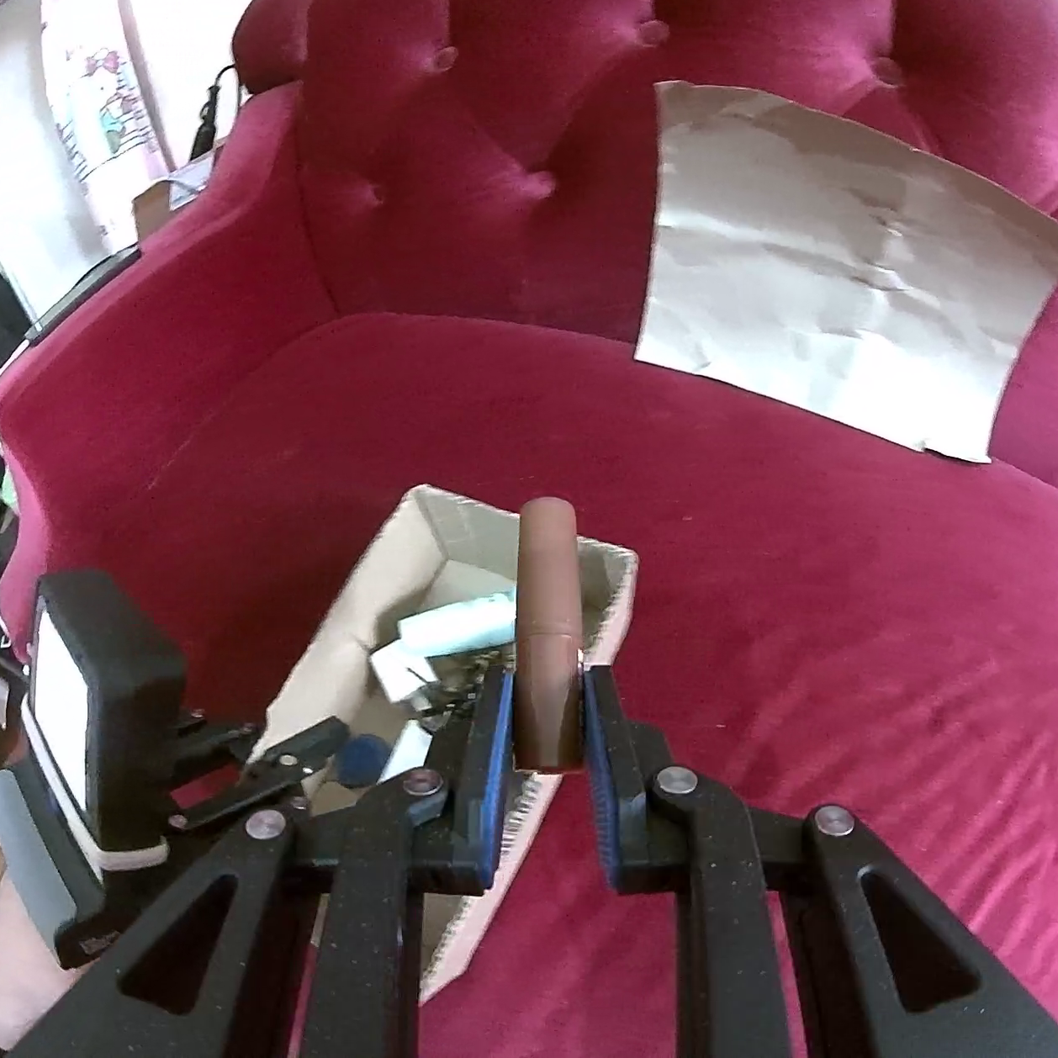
- Report the depth value at the brown tube. In inches, please. No need to be exact.
- 5 inches.
- Is the brown tube's width under 2 inches?
- Yes.
